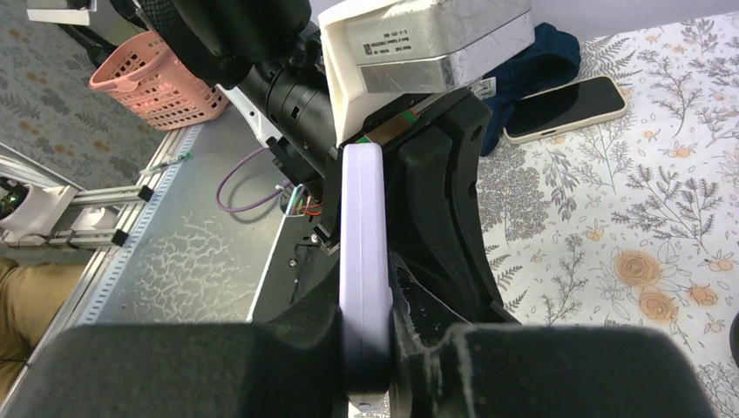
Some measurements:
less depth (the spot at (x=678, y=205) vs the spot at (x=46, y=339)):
the spot at (x=678, y=205)
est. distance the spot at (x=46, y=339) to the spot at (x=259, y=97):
78.1 cm
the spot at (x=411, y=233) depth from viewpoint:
17.4 cm
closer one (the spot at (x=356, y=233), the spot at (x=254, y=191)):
the spot at (x=356, y=233)
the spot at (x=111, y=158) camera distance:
194.4 cm
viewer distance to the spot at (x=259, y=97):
19.8 cm
